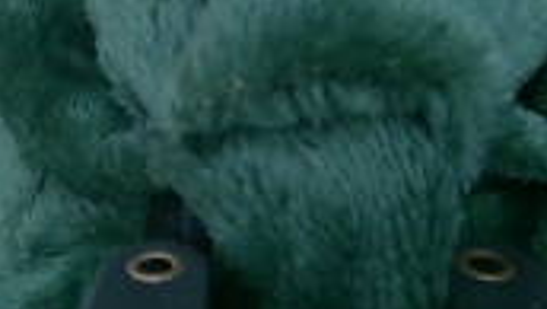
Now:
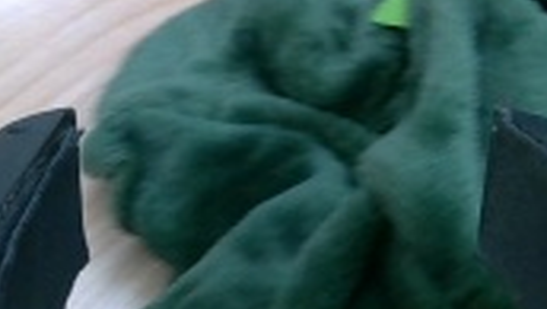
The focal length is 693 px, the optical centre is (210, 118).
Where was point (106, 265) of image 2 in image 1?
hidden
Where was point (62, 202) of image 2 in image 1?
on the gripper
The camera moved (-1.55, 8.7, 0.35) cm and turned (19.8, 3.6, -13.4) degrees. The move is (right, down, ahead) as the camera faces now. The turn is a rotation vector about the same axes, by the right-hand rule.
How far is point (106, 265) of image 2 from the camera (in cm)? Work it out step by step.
Match in image 1: hidden, so can't triangulate
Depth by eye ≈ 20.8 cm
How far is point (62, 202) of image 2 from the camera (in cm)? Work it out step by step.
Match in image 1: it moves with the camera, so can't triangulate
Depth by eye ≈ 9.2 cm
